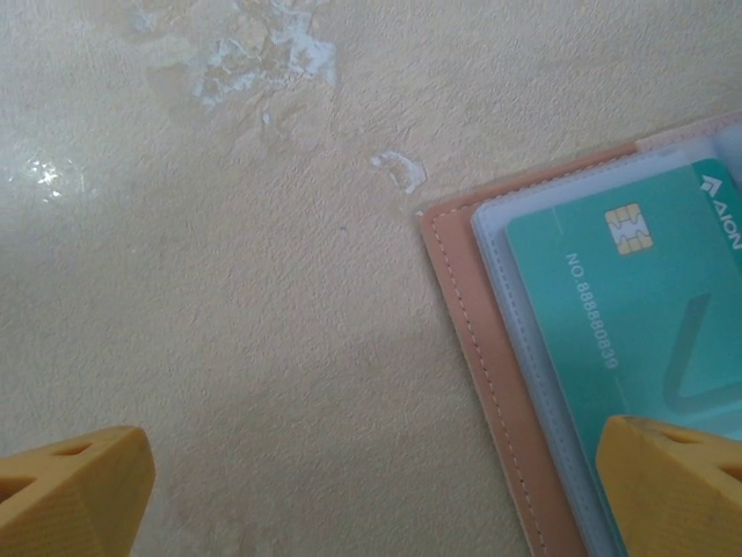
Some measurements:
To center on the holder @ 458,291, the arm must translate right.
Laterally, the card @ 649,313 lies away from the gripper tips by 6 centimeters to the right.
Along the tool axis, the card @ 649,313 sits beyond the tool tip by 2 centimeters.
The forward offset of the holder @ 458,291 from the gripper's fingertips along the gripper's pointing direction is 3 centimeters.
